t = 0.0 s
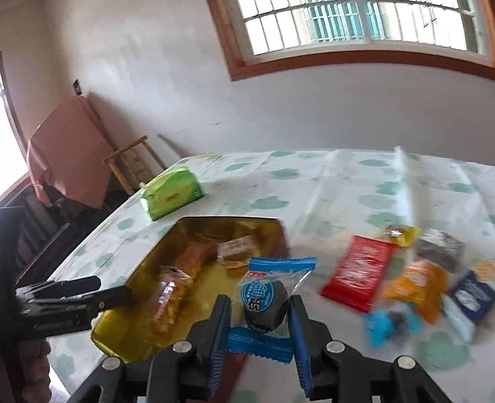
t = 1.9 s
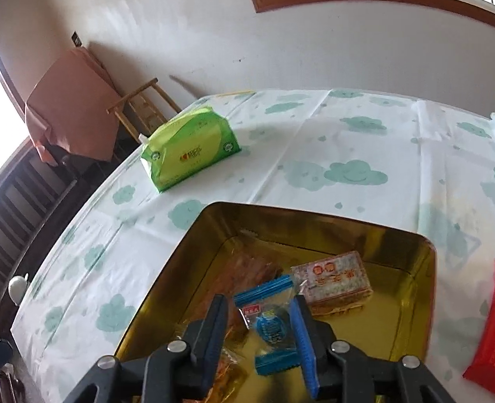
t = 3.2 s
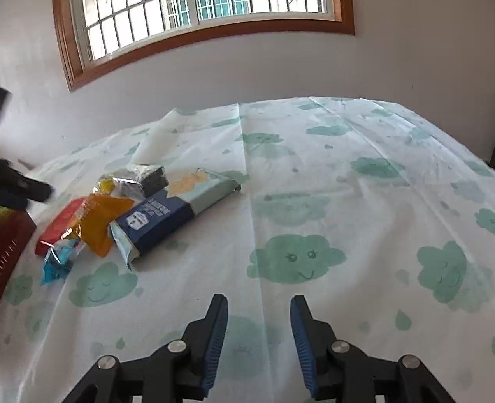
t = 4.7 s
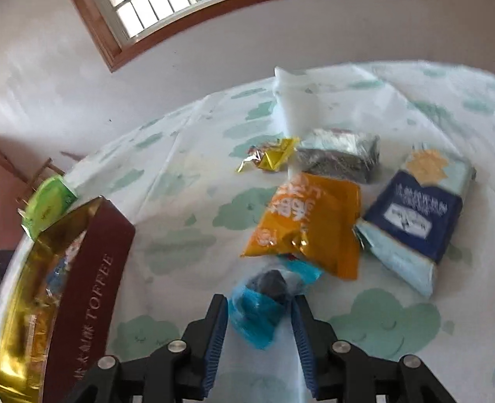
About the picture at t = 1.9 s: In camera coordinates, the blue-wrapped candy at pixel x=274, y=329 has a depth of 0.13 metres.
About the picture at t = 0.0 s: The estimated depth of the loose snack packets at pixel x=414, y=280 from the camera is 0.19 metres.
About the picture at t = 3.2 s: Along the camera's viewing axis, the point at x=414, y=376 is 0.05 metres out.
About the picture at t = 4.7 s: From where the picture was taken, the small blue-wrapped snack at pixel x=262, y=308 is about 0.10 metres away.
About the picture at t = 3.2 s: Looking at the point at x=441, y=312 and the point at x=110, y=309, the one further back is the point at x=110, y=309.
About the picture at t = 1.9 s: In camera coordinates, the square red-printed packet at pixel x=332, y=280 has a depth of 0.14 metres.
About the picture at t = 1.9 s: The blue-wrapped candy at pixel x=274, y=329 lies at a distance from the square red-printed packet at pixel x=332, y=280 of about 0.05 metres.
